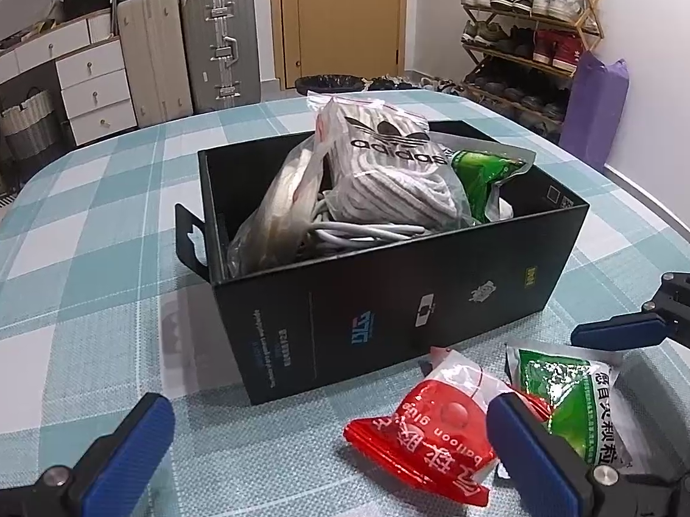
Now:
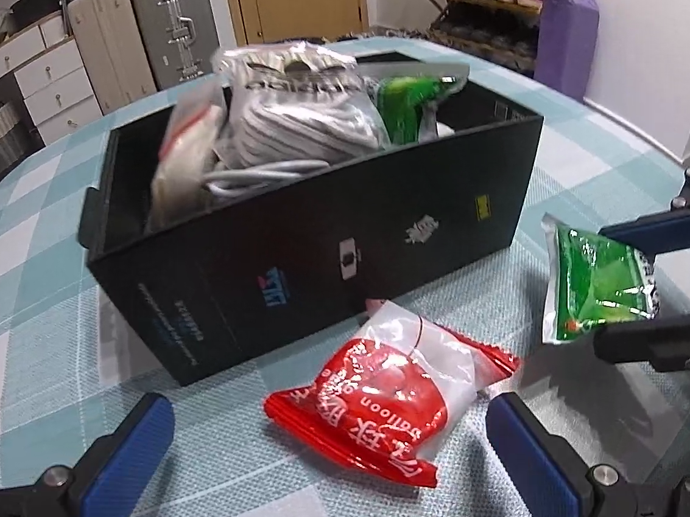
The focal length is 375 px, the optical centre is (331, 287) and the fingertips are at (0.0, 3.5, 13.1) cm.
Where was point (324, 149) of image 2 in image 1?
[418, 214]
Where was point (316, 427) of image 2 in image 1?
[391, 451]
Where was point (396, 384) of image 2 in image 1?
[462, 419]
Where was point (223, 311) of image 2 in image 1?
[316, 342]
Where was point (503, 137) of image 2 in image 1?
[556, 220]
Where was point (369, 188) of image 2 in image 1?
[453, 254]
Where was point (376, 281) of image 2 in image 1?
[435, 328]
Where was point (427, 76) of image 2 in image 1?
[496, 156]
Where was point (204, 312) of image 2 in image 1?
[300, 342]
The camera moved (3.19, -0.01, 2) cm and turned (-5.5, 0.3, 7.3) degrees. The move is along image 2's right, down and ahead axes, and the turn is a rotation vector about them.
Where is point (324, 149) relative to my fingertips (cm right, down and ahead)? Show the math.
Match in image 1: (418, 214)
Lens distortion: small
With the camera's turn undone = (418, 214) rotated by (5.5, -0.3, -7.3) degrees = (406, 165)
Parallax in x = 406 − 324 = 82 px
Pixels from centre = 406 − 331 = 75 px
Depth = (focal length × move right − pixels from centre × move ahead) ÷ parallax = (375 × 3.19 − 75 × 2) ÷ 82 = (1196.25 − 150) ÷ 82 = 1046.25 ÷ 82 = 12.8 cm
Right of the camera ≈ -0.2 cm
Down from the camera ≈ -4.9 cm
Offset = (right, down, depth) − fingertips = (-0.2, -4.9, 12.8) − (0.0, 3.5, 13.1) = (-0.2, -8.4, -0.3) cm
Would closing now pinch that exact spot? no
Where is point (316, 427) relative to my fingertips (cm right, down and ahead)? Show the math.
Match in image 1: (391, 451)
Lens distortion: too large to triangulate
Estimated depth ≈ 11.3 cm
Right of the camera ≈ -0.5 cm
Down from the camera ≈ 4.5 cm
Offset = (right, down, depth) − fingertips = (-0.5, 4.5, 11.3) − (0.0, 3.5, 13.1) = (-0.5, 1.0, -1.8) cm
Would closing now pinch that exact spot? yes
